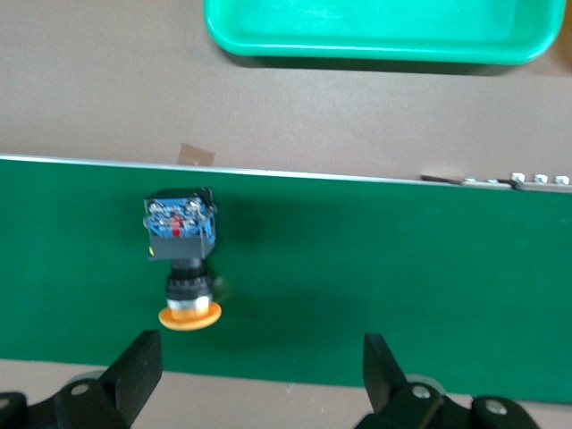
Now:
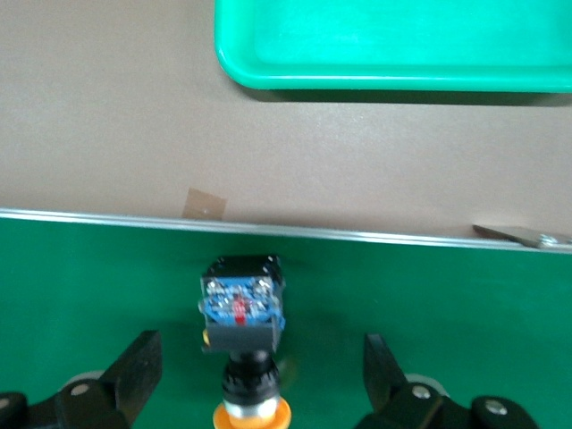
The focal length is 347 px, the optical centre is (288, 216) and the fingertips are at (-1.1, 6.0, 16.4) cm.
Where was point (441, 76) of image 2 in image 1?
[396, 47]
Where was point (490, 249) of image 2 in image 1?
[422, 185]
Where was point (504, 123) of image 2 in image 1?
[447, 90]
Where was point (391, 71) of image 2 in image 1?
[354, 42]
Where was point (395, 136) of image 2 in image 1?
[358, 99]
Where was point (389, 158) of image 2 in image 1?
[352, 118]
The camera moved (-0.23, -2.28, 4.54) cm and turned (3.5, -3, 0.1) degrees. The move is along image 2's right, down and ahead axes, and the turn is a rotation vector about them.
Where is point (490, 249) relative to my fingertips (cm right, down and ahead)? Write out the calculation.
Match in image 1: (422, 185)
Lens distortion: small
Without the rotation = (422, 185) rotated by (-3.5, 3, -0.1) degrees = (443, 206)
Shift in x = 443 - 490 = -47 px
Pixels from centre = 443 - 288 = 155 px
Depth = (focal length * move right - pixels from centre * move ahead) / shift = (347 * (-0.23) - 155 * 4.54) / (-47) = (-79.81 - 703.7) / (-47) = -783.51 / (-47) = 16.7 cm
Right of the camera = (x - centre x) * depth / focal length = (490 - 288) * 16.7 / 347 = 9.7 cm
Down from the camera = (y - centre y) * depth / focal length = (249 - 216) * 16.7 / 347 = 1.6 cm
Offset = (right, down, depth) - fingertips = (9.7, 1.6, 16.7) - (-1.1, 6.0, 16.4) = (10.8, -4.4, 0.3) cm
Between the fingers? no
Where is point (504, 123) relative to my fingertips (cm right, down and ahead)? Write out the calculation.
Match in image 1: (447, 90)
Lens distortion: small
Without the rotation = (447, 90) rotated by (-3.5, 3, -0.1) degrees = (466, 110)
Shift in x = 466 - 504 = -38 px
Pixels from centre = 466 - 288 = 178 px
Depth = (focal length * move right - pixels from centre * move ahead) / shift = (347 * (-0.23) - 178 * 4.54) / (-38) = (-79.81 - 808.12) / (-38) = -887.93 / (-38) = 23.4 cm
Right of the camera ≈ 14.8 cm
Down from the camera ≈ -6.3 cm
Offset = (right, down, depth) - fingertips = (14.8, -6.3, 23.4) - (-1.1, 6.0, 16.4) = (15.9, -12.3, 7.0) cm
Between the fingers? no
